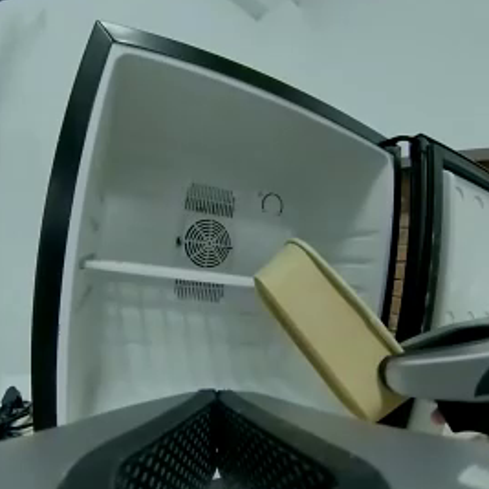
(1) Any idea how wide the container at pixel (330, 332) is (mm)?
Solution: 54 millimeters
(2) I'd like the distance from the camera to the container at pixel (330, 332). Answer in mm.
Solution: 180 millimeters
